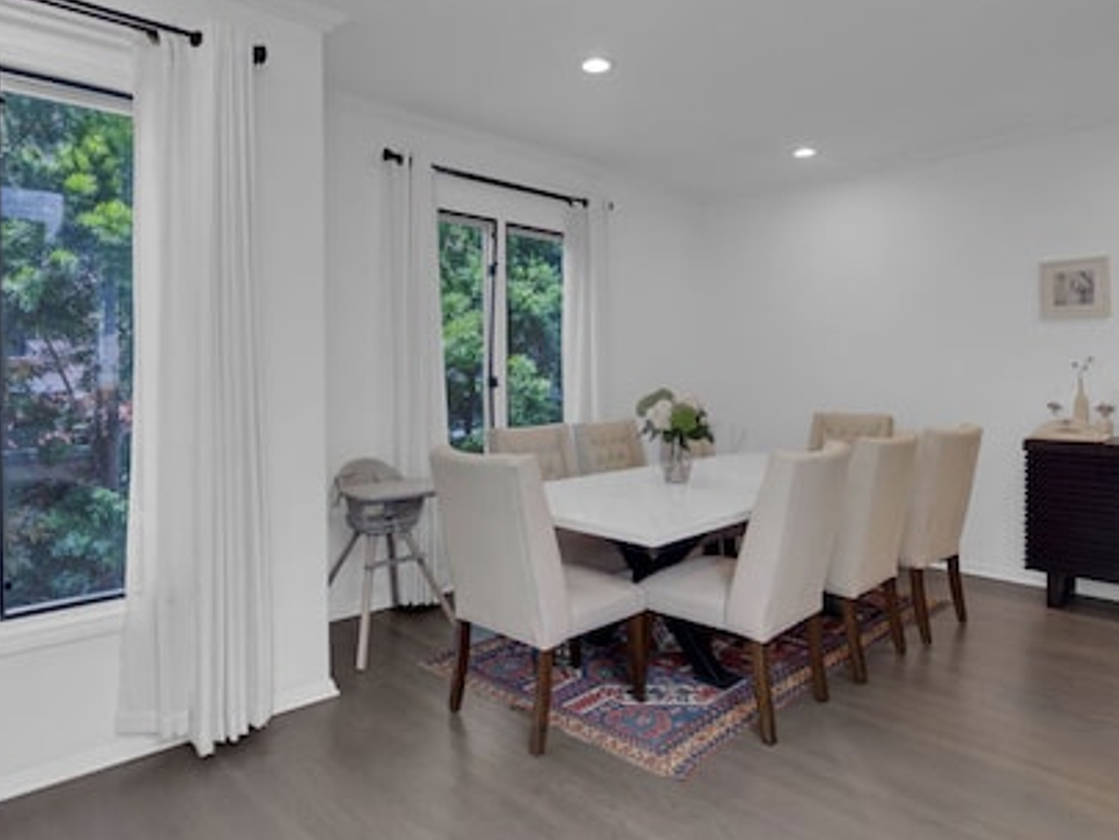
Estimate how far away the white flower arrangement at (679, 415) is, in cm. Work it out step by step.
Opposite edges: (636, 405), (715, 441)
Actual size ≈ 40.2 cm
Apparent size = √((715 − 636)² + (441 − 405)²) = 87 px
Focal length ≈ 740 px
Depth = focal length × actual size / apparent size = 740 × 40.2 / 87 = 341.9 cm
